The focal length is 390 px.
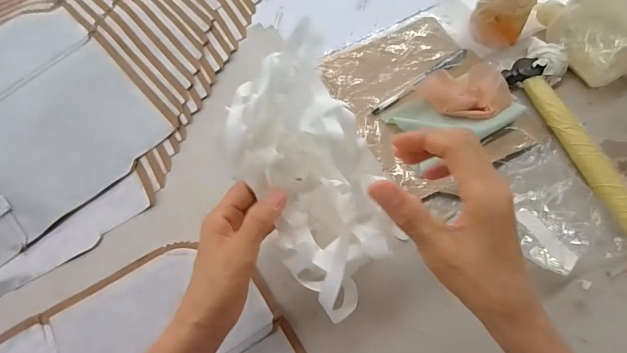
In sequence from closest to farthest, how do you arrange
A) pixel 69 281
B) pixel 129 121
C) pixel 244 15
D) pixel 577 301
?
pixel 577 301, pixel 69 281, pixel 129 121, pixel 244 15

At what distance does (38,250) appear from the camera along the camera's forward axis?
1.393 feet

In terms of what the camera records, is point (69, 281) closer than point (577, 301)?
No

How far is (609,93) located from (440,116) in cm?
20.8

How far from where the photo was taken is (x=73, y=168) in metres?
0.448

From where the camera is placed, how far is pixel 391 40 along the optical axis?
525 mm

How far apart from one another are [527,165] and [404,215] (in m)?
0.265

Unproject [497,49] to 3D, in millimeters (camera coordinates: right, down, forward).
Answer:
(237, -164, 505)

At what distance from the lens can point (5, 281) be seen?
0.416m

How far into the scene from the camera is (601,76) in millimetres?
452

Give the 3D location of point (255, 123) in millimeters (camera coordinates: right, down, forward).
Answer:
(-44, -40, 295)

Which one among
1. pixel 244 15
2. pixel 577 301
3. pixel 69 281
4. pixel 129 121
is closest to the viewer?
pixel 577 301

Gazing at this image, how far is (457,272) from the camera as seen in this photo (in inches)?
9.20

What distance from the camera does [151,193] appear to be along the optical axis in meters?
0.448

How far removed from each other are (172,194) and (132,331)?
0.149 metres

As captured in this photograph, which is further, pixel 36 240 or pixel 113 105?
pixel 113 105

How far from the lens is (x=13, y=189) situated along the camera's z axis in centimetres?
43.9

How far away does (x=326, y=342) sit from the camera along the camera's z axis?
0.367 meters

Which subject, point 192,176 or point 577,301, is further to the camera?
point 192,176

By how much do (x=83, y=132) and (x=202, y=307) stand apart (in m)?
0.302

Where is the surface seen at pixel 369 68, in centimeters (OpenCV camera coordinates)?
(7.2, -13.8, 50.2)

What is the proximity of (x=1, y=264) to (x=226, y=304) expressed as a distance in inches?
11.86

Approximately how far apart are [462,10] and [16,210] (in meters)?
0.593
